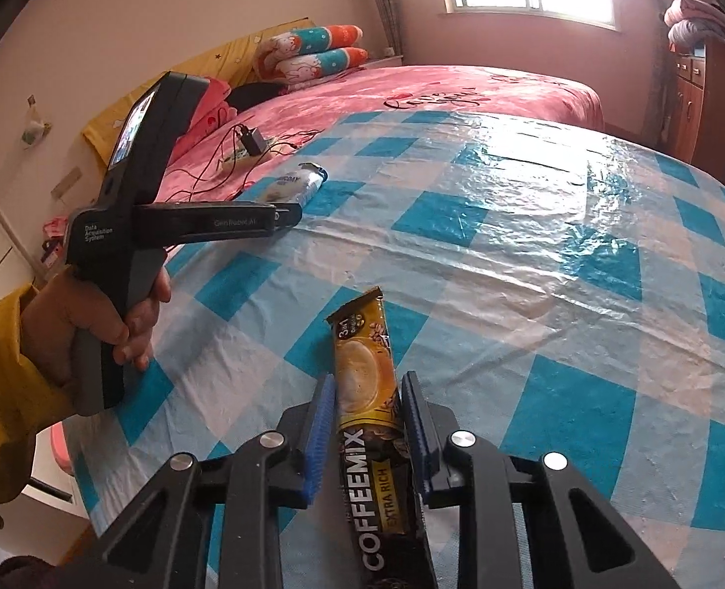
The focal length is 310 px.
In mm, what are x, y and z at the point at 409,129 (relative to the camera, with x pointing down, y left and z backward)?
(-208, -57, -343)

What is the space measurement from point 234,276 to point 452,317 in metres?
0.161

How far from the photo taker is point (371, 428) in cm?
10.3

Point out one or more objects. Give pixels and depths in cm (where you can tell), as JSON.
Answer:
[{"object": "bottle", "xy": [293, 185], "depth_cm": 25.6}, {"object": "yellow sleeve", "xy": [10, 398]}]

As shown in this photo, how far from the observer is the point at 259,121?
1.134 m

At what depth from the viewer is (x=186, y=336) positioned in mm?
190

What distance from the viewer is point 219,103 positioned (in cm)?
134.7

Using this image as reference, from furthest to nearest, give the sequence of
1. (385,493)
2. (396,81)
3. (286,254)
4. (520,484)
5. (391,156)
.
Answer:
(396,81), (391,156), (286,254), (385,493), (520,484)

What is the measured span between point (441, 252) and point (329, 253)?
7.5cm

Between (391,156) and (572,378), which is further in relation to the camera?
(391,156)

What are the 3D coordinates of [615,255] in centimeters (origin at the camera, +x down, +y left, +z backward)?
(-2.7, -16.0, -14.4)

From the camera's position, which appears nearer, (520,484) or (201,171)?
(520,484)

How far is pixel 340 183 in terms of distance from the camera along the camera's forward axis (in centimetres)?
27.6

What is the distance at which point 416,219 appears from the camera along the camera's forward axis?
0.209m

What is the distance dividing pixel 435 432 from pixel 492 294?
0.305 feet

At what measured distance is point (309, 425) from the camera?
84 mm

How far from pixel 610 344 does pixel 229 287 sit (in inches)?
9.56

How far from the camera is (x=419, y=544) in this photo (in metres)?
0.071
